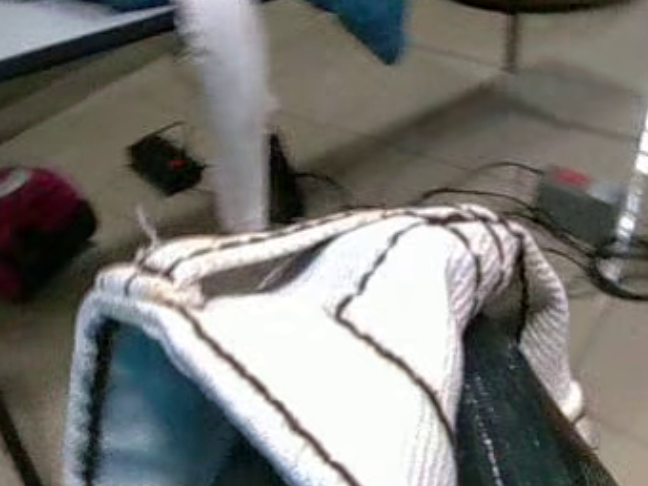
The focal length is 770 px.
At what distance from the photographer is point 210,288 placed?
0.074 m

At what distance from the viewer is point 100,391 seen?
8.2 centimetres

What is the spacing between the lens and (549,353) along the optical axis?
10.5cm

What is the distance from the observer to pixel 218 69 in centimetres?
75.0

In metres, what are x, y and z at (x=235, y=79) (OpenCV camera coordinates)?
(-0.088, -0.163, 0.761)

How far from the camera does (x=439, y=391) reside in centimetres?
6.2

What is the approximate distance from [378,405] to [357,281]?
0.016 metres

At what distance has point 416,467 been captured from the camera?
5.7cm

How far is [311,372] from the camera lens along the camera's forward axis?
6.1 centimetres

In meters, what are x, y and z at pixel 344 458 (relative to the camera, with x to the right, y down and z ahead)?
(0.001, 0.016, 0.056)

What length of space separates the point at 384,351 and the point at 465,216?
33 mm

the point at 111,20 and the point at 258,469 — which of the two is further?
the point at 111,20

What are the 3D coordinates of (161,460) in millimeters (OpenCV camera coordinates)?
(-17, 23, 81)

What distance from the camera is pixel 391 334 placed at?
0.066m

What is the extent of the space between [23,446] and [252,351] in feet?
3.190

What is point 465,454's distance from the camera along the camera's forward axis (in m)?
0.061
